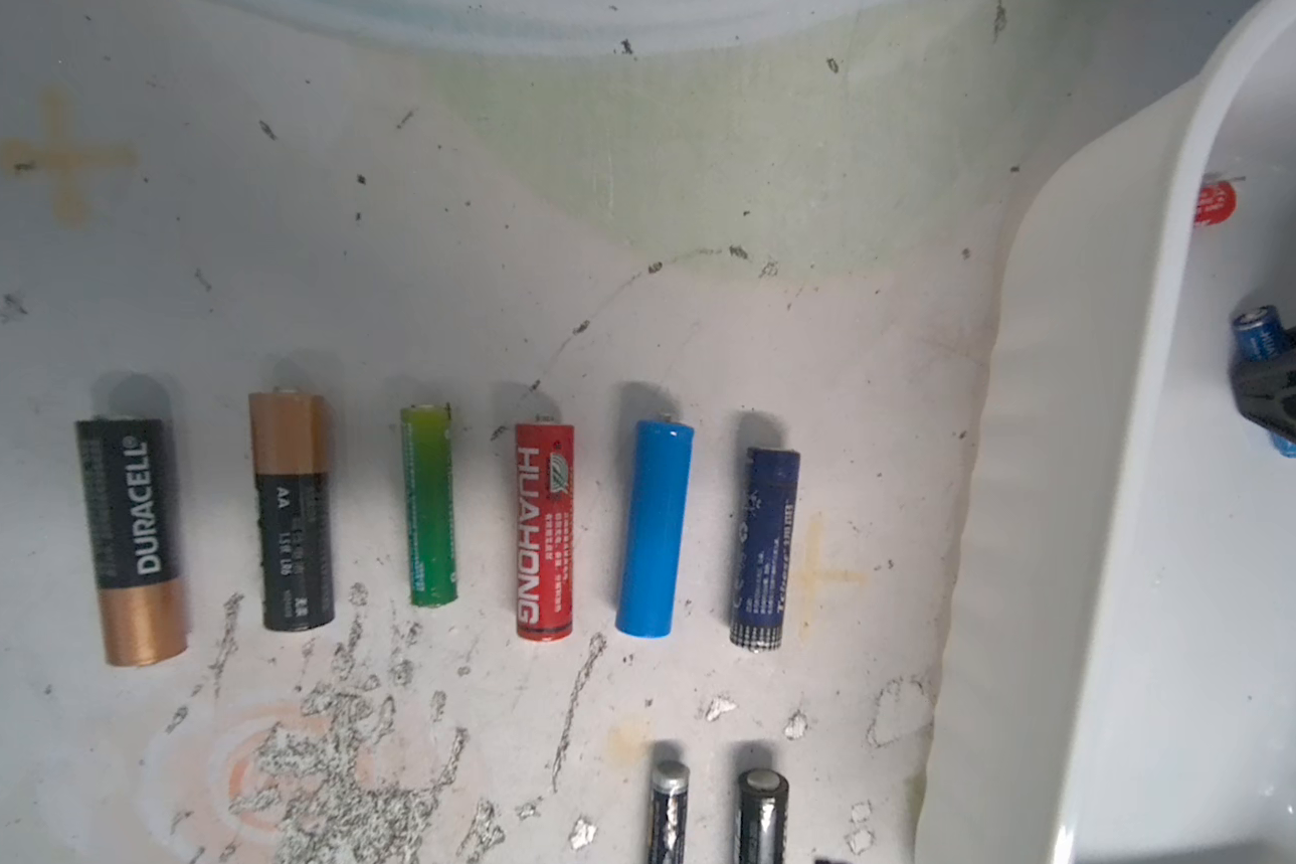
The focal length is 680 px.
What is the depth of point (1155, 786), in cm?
21.0
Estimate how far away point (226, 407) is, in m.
0.149
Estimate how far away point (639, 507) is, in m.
0.160
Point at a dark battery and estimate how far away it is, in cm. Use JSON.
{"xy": [288, 414], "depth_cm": 14.2}
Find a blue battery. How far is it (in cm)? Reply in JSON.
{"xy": [663, 444], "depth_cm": 15.8}
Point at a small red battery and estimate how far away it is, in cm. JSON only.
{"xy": [542, 444], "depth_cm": 15.1}
